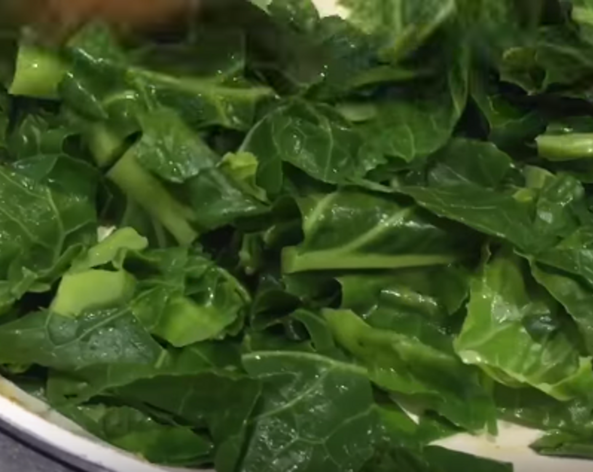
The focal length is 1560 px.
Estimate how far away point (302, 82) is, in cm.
58.1
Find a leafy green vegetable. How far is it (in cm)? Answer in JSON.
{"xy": [366, 234], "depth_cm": 54.8}
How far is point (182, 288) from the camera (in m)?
0.55
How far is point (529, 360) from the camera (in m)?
0.54
